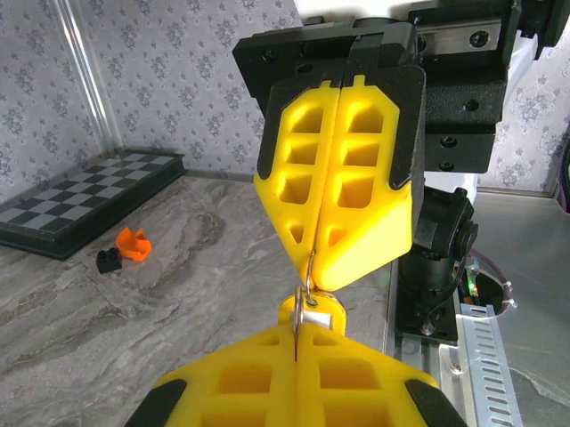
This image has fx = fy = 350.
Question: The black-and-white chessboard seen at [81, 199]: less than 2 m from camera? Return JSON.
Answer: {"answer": true}

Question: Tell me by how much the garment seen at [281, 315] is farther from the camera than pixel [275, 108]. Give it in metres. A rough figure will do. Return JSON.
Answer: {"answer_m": null}

